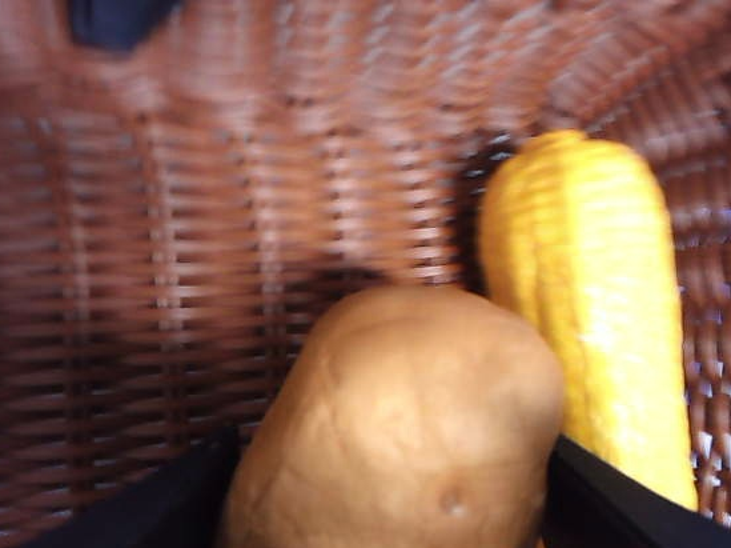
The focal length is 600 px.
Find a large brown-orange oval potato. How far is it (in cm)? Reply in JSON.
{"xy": [392, 467], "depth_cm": 8.9}
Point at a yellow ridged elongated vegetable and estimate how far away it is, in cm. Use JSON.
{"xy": [591, 307], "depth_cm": 15.4}
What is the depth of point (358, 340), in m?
0.100
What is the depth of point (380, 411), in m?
0.091
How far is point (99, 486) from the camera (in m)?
0.149
